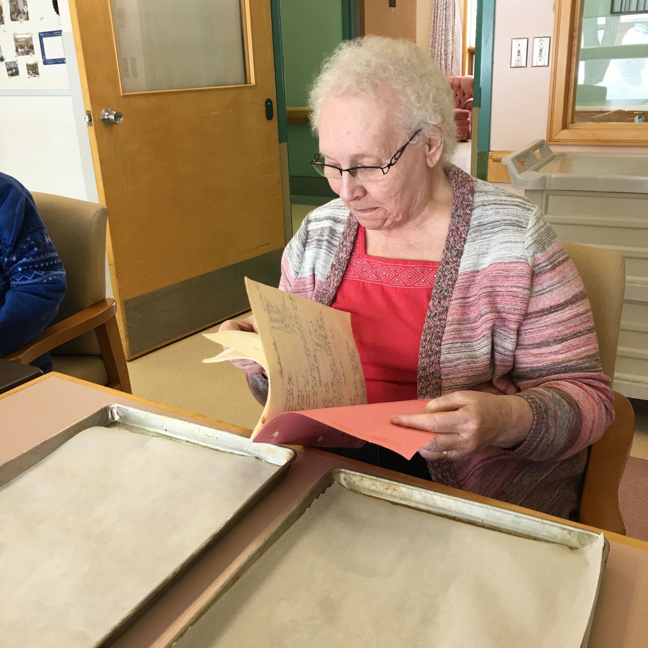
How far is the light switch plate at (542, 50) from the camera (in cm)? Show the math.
Edge pixels: (542, 36), (540, 67)
True size: about 13.0 cm
Apparent size = sqrt((542 - 540)^2 + (67 - 36)^2) = 31 px
Focal length: about 660 px
Depth = focal length * true size / apparent size = 660 * 13.0 / 31 = 276.8 cm
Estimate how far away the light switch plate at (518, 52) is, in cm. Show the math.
Edge pixels: (520, 38), (518, 67)
True size: about 12.9 cm
Apparent size = sqrt((520 - 518)^2 + (67 - 38)^2) = 29 px
Depth = focal length * true size / apparent size = 660 * 12.9 / 29 = 293.6 cm
